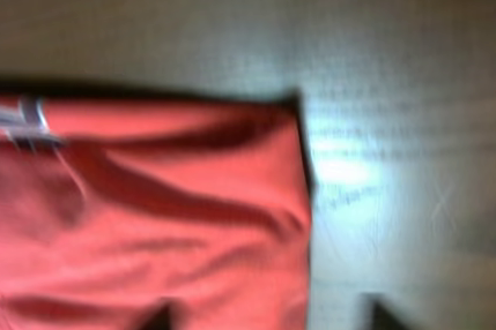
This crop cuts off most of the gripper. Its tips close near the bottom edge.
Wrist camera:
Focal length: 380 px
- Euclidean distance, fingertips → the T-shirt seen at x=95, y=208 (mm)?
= 116
